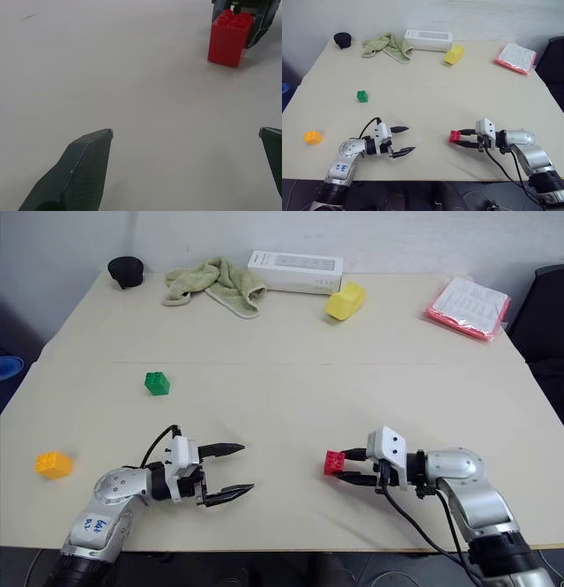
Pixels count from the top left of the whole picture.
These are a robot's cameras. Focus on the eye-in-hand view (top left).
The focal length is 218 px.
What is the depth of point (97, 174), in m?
0.079
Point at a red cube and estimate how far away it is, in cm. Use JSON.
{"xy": [230, 36], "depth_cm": 19.7}
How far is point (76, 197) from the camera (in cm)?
6.3
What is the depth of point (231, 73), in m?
0.203
